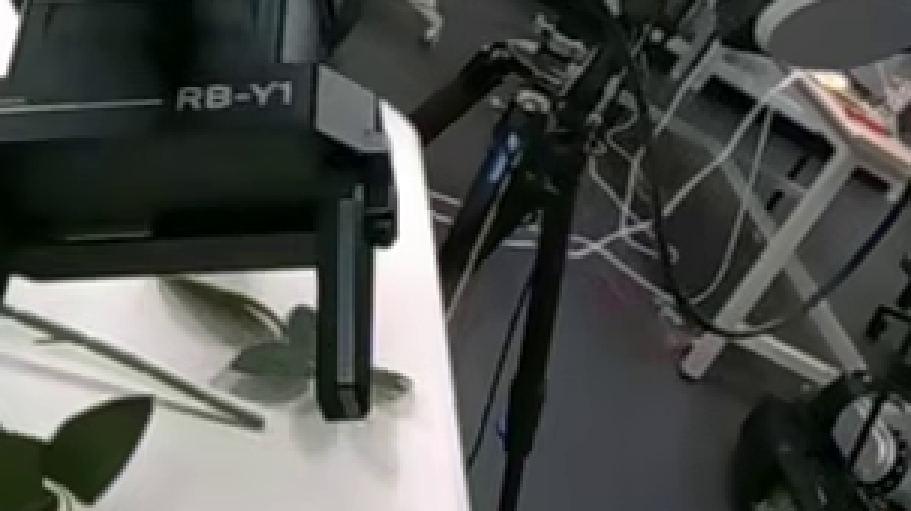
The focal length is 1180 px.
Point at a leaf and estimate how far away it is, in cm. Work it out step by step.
Pixel: (88, 455)
Endpoints: (64, 486), (130, 397)
Apparent span = √((130 - 64)² + (486 - 397)²) = 111 px
Real span ≈ 4.2 cm
Depth = focal length · real span / apparent span = 1180 · 4.2 / 111 = 44.6 cm
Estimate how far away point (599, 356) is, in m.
2.774
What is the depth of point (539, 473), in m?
2.206
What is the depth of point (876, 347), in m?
3.843
